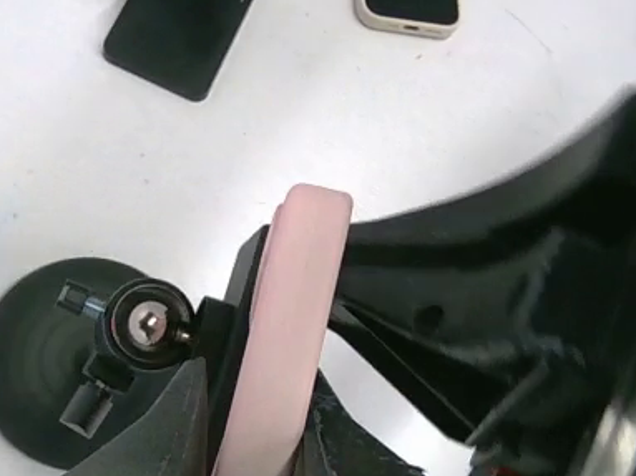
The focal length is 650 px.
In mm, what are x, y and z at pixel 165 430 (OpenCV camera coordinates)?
(-24, 30, 97)

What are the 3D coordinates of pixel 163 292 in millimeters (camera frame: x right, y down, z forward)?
(-42, 15, 173)

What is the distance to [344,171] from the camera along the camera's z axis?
1.328 ft

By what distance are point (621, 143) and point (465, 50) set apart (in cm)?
32.8

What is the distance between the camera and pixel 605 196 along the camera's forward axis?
14.3 cm

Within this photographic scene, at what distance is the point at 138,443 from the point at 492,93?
40.6 centimetres

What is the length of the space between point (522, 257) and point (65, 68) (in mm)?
309

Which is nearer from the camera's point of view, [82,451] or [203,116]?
[82,451]

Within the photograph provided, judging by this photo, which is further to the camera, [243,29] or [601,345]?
[243,29]

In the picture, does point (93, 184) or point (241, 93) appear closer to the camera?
point (93, 184)

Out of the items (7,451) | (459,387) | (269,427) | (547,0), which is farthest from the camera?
(547,0)

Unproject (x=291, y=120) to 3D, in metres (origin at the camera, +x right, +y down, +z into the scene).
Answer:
(-0.017, -0.071, 0.404)

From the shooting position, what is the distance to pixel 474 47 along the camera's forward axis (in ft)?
1.502

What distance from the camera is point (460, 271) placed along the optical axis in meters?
0.160

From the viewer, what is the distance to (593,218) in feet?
0.467

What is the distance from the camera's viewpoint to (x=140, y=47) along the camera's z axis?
0.383m

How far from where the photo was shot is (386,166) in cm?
41.4

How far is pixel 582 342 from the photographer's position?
12.7 centimetres

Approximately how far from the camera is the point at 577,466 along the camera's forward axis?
0.126 metres

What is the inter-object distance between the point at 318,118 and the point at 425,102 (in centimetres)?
7.5

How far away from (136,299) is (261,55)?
270 millimetres

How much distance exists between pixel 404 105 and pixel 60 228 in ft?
0.739

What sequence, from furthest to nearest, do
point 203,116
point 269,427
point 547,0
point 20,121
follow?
point 547,0 > point 203,116 > point 20,121 > point 269,427
